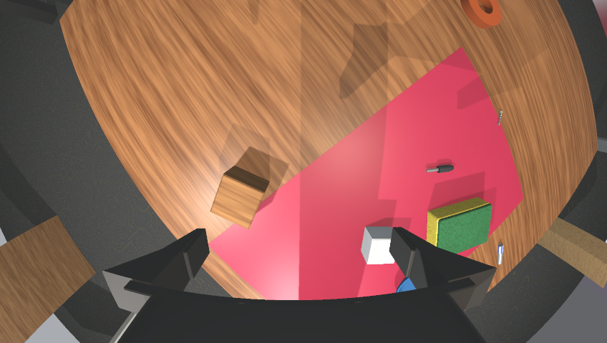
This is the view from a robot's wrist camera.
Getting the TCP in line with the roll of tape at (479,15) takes 9.8 inches right and 9.0 inches up.
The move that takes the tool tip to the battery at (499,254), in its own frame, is 14.1 inches right, 5.8 inches down and 5.8 inches forward.
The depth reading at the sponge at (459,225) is 10.0 inches.
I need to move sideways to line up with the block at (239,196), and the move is 2.3 inches left.
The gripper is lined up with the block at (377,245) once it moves 3.6 inches right and 3.0 inches down.
